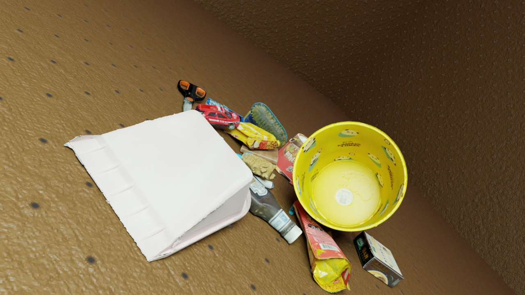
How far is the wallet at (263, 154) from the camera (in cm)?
101.2
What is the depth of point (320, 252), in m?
0.752
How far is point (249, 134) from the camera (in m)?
0.974
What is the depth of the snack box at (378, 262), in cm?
96.1
